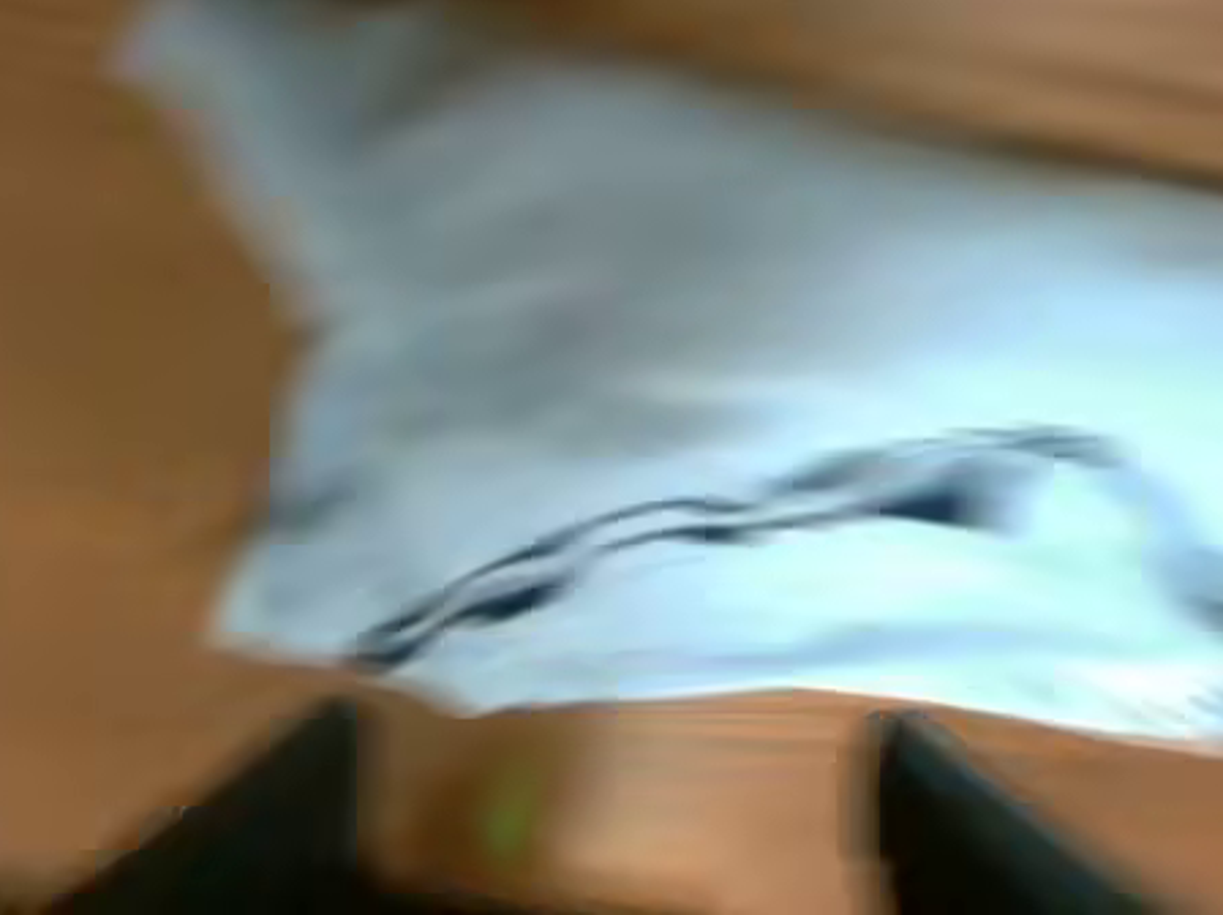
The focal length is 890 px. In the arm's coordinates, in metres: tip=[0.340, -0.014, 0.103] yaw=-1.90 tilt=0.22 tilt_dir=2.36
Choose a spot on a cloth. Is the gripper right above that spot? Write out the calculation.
Cloth: pixel (663, 292)
Spot straight below the gripper: (672, 277)
Gap right in the image ≈ -0.001 m
Gap up in the image ≈ -0.003 m
Image right, in the arm's axes = (cos(yaw), sin(yaw)) = (cos(-1.90), sin(-1.90)) = (-0.323, -0.946)
Image up, in the arm's axes = (-sin(yaw), cos(yaw)) = (0.946, -0.323)
Move = gap right * image right + gap up * image up = -0.001 * (-0.323, -0.946) + (-0.003) * (0.946, -0.323) = (-0.003, 0.002) m
New position = tip + move = (0.340, -0.014) + (-0.003, 0.002) = (0.337, -0.012) m
Length of the move = sqrt((-0.003)^2 + 0.002^2) = 0.004 m
Lined up (within 0.02 m)? 0.004 < 0.02, so yes
